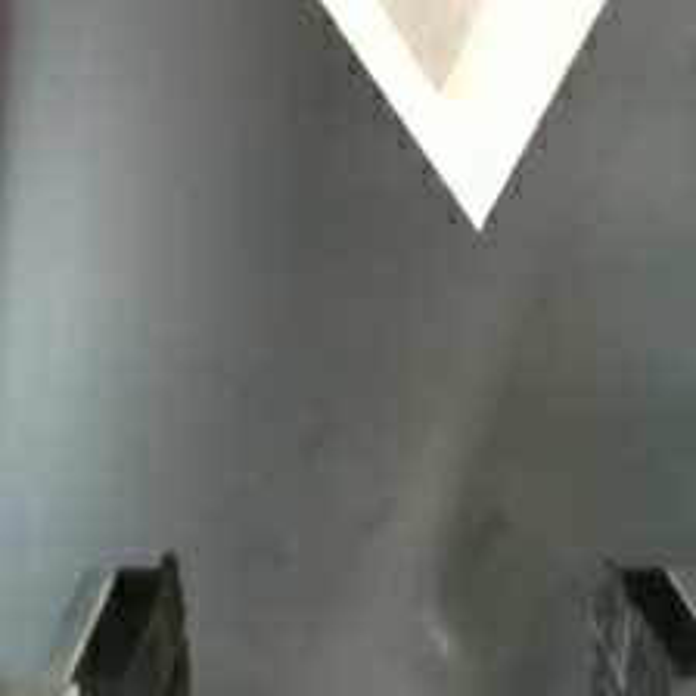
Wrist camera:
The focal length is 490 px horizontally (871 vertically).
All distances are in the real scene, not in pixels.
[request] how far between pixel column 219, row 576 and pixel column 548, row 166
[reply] 138 mm.
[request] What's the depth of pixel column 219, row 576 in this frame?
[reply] 182 mm.
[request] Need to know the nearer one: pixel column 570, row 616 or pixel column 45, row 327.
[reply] Pixel column 45, row 327.
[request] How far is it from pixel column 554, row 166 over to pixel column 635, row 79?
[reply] 25 mm.
